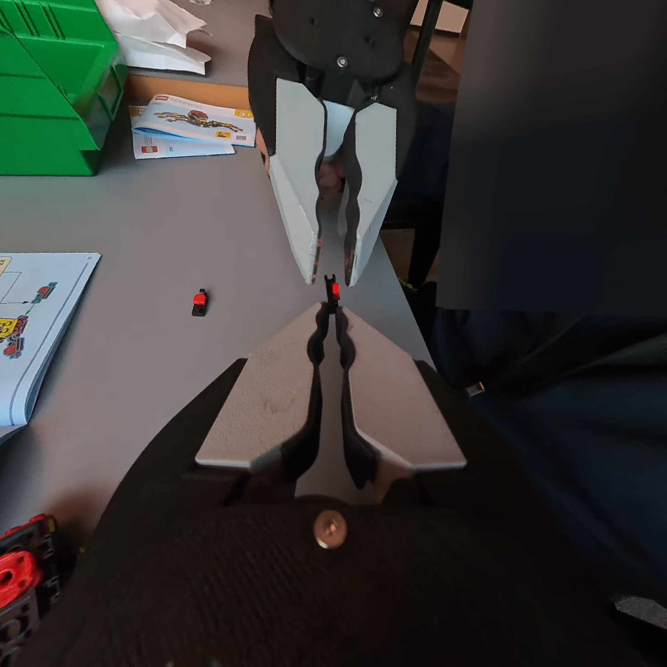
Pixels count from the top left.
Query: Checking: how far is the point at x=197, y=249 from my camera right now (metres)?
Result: I'd say 0.238 metres.
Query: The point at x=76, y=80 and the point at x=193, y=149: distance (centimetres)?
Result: Just about 17.8 centimetres.
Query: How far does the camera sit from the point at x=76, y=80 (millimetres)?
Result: About 337 millimetres.
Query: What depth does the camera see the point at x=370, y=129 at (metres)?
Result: The point at x=370, y=129 sits about 0.151 metres away.
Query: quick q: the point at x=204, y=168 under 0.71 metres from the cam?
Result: yes
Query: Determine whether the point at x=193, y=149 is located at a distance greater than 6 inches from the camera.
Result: yes
